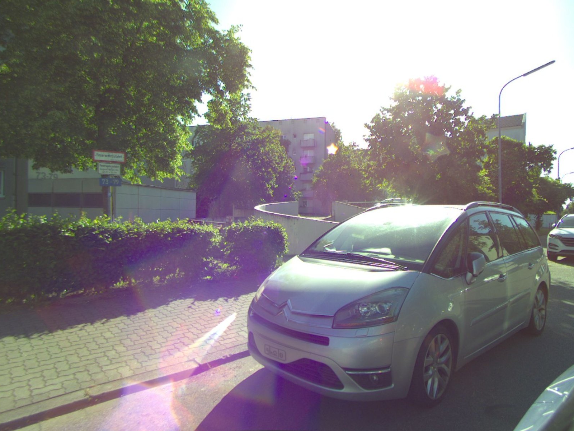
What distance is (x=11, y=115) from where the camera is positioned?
717 cm

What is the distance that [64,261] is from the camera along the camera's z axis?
5299 mm

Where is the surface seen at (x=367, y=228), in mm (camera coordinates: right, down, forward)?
(870, 137, 3908)

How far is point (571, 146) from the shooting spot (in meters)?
39.3

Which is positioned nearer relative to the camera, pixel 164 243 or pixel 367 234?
pixel 367 234

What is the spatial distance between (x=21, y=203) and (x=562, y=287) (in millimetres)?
18296

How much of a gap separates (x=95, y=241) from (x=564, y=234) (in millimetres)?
14364

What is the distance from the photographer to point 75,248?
539cm

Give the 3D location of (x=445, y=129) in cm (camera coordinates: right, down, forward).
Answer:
(612, -321, 1399)

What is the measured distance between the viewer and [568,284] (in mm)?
7809

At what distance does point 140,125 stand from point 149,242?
13.7ft

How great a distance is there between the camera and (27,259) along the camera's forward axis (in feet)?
16.5

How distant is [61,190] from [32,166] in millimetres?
6205

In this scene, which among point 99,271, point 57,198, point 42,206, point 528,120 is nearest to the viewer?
point 99,271

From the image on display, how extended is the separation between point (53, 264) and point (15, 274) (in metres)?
0.52

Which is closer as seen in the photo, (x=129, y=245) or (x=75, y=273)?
(x=75, y=273)

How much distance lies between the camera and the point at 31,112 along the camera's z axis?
742 cm

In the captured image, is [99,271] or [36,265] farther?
[99,271]

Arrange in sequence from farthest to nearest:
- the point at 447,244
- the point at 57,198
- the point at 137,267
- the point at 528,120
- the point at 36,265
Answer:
1. the point at 528,120
2. the point at 57,198
3. the point at 137,267
4. the point at 36,265
5. the point at 447,244

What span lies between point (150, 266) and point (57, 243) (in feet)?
4.95

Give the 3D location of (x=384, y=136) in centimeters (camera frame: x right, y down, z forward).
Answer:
(400, -311, 1476)

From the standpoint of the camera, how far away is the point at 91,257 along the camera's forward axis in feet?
18.2

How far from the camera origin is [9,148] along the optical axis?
8117mm
